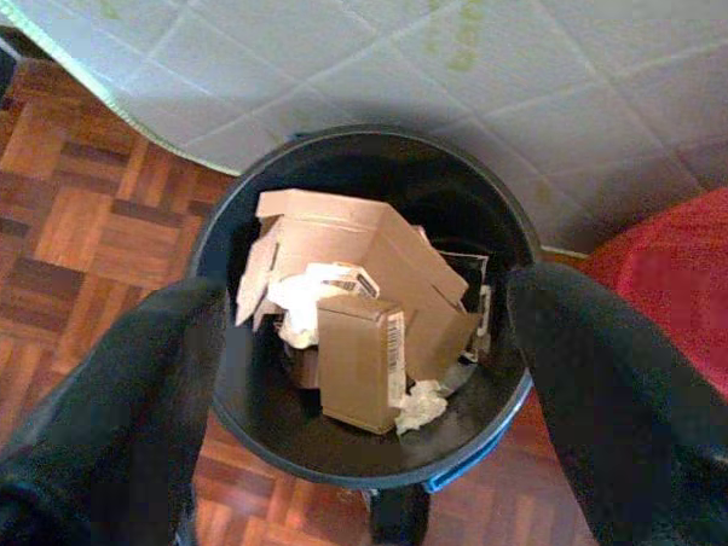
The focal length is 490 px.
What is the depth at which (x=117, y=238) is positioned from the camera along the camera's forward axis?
761 millimetres

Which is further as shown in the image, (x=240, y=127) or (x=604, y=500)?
(x=240, y=127)

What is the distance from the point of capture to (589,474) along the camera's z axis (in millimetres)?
76

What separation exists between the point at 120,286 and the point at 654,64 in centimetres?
72.6

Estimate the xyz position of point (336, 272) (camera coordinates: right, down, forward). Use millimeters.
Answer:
(-30, 0, 532)

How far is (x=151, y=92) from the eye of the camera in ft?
1.74

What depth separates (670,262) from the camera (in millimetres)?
317

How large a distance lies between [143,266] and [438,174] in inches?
20.32

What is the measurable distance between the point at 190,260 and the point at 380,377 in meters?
0.22

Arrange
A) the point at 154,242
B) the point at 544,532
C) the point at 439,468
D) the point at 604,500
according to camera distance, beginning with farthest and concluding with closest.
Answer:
the point at 154,242 → the point at 544,532 → the point at 439,468 → the point at 604,500

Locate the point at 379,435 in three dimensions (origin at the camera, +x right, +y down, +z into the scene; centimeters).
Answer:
(1.5, 16.6, 50.0)

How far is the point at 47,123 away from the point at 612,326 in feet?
3.21

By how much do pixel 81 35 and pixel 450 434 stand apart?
0.50 meters

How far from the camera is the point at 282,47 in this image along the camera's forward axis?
0.38 meters

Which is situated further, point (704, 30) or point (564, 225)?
point (564, 225)

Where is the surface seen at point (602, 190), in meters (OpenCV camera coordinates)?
(0.229, -0.079, 0.468)

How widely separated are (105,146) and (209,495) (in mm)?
570

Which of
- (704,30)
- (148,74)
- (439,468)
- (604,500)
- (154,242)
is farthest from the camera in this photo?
(154,242)

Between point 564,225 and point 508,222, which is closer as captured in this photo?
point 508,222

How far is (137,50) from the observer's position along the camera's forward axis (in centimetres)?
45.1

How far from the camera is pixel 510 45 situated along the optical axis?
1.028ft

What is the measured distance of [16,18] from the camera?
1.494ft

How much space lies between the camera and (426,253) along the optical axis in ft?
1.53
